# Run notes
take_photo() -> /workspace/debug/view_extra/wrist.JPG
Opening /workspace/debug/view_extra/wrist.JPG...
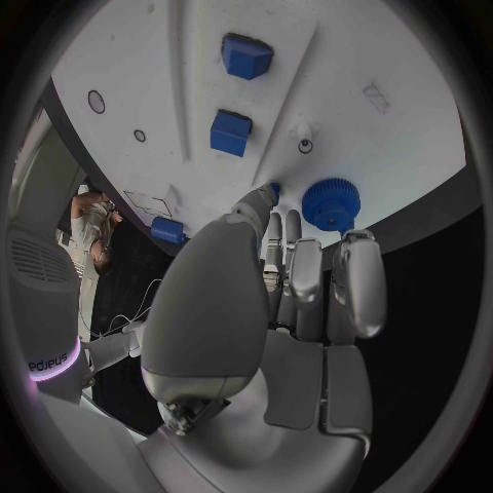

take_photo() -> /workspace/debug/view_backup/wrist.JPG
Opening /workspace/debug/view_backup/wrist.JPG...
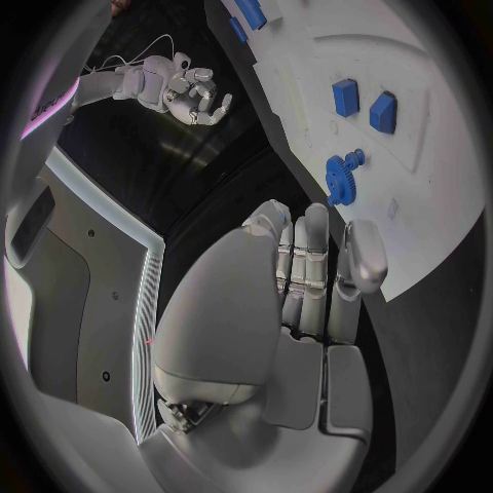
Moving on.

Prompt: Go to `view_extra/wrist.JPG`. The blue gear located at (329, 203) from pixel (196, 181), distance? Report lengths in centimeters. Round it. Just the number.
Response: 13

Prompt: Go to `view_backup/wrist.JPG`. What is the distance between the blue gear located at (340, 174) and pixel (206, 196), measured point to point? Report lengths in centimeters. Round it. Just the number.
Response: 126

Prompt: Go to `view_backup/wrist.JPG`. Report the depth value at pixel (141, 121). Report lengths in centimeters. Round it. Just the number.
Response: 67

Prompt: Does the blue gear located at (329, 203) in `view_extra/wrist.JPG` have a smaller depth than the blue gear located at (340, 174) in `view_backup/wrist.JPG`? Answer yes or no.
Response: Yes

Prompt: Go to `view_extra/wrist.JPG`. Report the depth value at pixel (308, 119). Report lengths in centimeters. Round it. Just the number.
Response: 7

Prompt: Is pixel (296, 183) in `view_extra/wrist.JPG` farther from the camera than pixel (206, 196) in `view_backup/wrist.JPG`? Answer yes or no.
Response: No

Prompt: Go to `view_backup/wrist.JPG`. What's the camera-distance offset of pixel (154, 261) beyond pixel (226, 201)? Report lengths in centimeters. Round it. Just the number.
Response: 22

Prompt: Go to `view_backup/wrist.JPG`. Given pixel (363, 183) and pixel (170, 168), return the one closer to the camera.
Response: pixel (363, 183)

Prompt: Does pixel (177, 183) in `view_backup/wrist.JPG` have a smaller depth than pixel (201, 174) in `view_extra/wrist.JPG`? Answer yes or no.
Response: No

